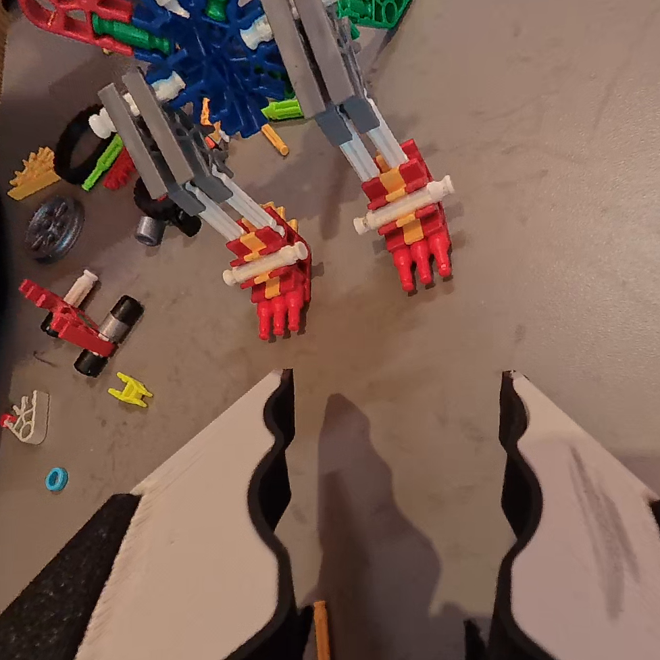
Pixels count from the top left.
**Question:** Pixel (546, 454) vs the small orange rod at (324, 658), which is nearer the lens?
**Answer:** Pixel (546, 454).

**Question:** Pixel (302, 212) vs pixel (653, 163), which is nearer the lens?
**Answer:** Pixel (653, 163).

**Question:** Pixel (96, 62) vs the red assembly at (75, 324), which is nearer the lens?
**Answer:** The red assembly at (75, 324).

